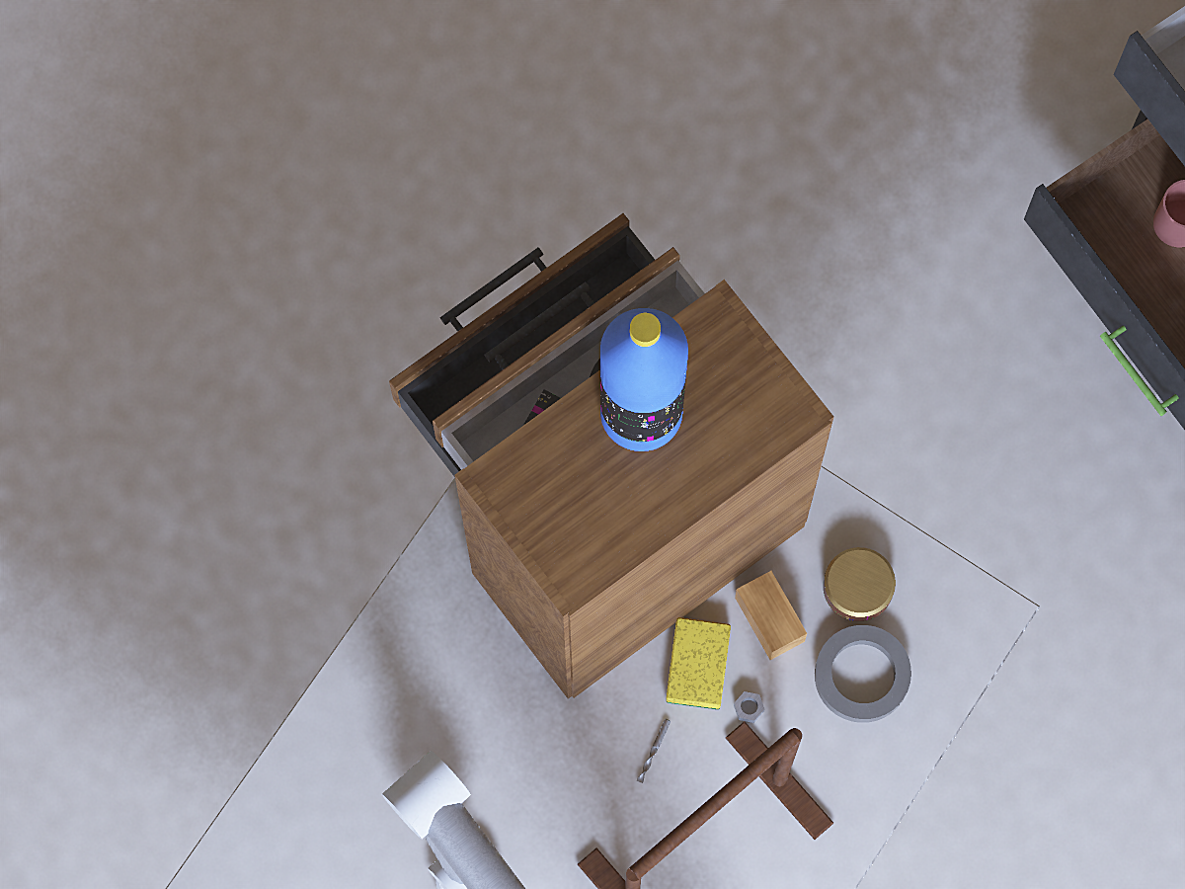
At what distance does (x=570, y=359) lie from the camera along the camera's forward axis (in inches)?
141.01

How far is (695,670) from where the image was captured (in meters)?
3.886

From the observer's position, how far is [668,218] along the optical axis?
484.1 centimetres

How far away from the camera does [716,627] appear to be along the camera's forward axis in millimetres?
3899

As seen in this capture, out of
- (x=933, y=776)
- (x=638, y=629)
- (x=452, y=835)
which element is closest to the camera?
(x=452, y=835)

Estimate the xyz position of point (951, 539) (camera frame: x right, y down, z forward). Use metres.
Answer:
(0.518, 0.137, 4.716)

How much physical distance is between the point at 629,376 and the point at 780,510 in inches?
21.66

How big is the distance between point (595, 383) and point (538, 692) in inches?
21.60

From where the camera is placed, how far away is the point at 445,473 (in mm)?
4743

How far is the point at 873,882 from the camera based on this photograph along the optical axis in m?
4.592

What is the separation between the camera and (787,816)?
3.866 metres

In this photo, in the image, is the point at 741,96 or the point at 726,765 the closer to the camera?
the point at 726,765

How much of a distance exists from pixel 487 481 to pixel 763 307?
4.608ft

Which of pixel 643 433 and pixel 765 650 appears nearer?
pixel 643 433

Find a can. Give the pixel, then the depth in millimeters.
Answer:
[859, 584], 3901 millimeters

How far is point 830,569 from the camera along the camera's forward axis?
12.815ft

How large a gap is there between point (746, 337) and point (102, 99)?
1695 millimetres

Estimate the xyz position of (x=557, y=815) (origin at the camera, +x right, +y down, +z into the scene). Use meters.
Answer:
(-0.041, 0.438, 3.867)
